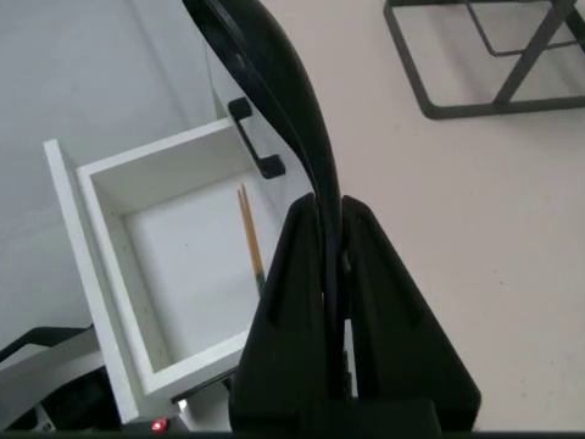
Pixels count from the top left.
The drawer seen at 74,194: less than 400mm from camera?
Nope
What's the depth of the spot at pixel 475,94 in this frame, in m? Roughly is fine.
0.27m
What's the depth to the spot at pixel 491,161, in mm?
255mm
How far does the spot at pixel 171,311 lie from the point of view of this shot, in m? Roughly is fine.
0.62m
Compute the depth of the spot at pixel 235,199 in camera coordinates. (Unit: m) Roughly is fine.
0.69m
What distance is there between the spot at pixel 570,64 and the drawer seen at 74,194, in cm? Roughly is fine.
55cm
